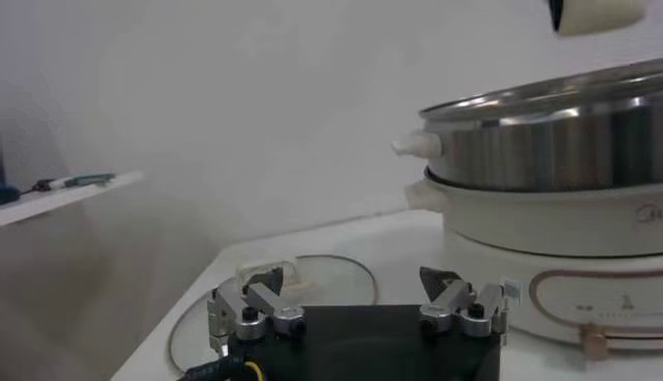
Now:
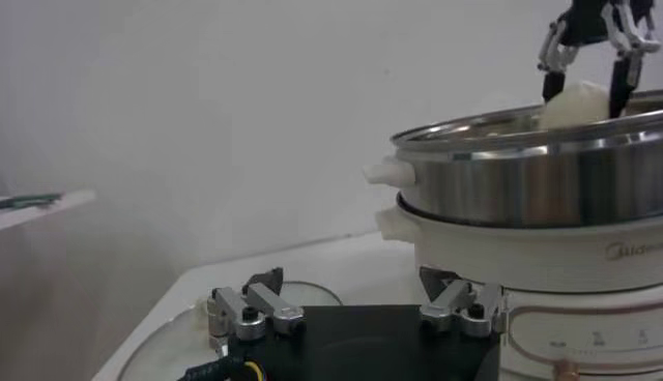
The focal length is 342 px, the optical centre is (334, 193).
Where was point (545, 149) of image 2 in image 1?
[575, 111]
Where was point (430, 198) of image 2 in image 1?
[456, 166]
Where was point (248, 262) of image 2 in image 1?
[284, 239]
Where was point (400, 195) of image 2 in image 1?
[428, 167]
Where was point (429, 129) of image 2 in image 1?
[458, 104]
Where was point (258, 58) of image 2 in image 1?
[289, 39]
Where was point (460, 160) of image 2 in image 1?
[487, 128]
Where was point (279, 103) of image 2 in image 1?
[310, 82]
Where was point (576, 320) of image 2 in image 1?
[605, 283]
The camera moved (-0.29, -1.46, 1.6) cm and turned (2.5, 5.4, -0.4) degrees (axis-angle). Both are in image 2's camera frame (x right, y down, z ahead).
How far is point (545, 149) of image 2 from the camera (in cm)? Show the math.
In image 1: (575, 111)
Lens distortion: small
Corrected for the turn = (575, 111) rotated by (-2.5, -5.4, 0.4) degrees = (528, 132)
Disparity in x = 528 - 545 = -17 px
Pixels from centre = 528 - 334 = 194 px
Depth = (focal length * move right - pixels from centre * move ahead) / disparity = (342 * (-0.29) - 194 * 1.6) / (-17) = (-99.18 - 310.4) / (-17) = -409.58 / (-17) = 24.1 cm
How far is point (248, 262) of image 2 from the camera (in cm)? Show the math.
In image 1: (284, 239)
Lens distortion: small
Corrected for the turn = (284, 239) rotated by (-2.5, -5.4, 0.4) degrees = (250, 255)
Disparity in y = 255 - 262 = -7 px, too small to triangulate
Depth by eye ~ 70.1 cm
